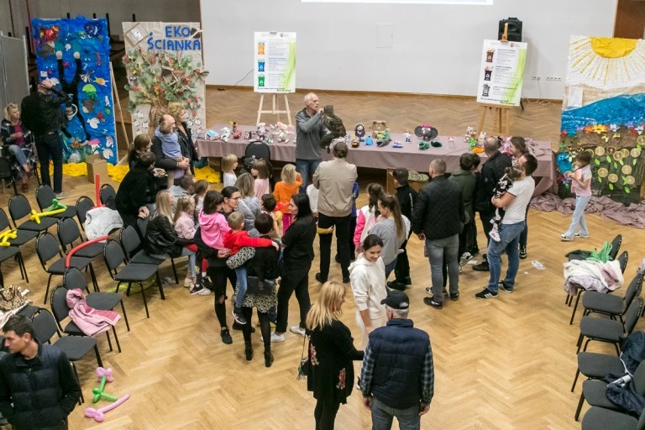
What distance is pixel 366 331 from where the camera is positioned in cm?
577

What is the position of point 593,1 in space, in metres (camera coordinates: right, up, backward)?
(4.71, 3.71, -12.70)

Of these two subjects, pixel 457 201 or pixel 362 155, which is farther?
pixel 362 155

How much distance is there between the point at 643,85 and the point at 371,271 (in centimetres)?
569

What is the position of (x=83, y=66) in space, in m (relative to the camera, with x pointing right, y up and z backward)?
(-3.52, 2.19, -10.78)

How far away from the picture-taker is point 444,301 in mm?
7566

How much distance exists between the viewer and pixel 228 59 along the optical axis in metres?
14.6

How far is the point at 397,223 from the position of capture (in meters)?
6.47

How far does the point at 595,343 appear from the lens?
683 centimetres

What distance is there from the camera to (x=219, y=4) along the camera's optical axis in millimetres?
14266

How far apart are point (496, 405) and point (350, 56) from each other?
368 inches

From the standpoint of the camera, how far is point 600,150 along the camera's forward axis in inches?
381

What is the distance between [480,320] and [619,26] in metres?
6.60

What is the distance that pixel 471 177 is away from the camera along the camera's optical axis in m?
7.54

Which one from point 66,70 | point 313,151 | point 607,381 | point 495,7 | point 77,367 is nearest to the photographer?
point 607,381

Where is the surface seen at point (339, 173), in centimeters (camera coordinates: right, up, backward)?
(17, 42, -732)

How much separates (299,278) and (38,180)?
596 cm

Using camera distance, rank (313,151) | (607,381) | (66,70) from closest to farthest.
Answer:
1. (607,381)
2. (313,151)
3. (66,70)

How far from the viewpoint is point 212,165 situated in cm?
1067

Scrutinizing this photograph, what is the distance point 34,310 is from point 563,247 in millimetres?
5889

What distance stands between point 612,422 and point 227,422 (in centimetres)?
286

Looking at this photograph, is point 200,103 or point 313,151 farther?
point 200,103
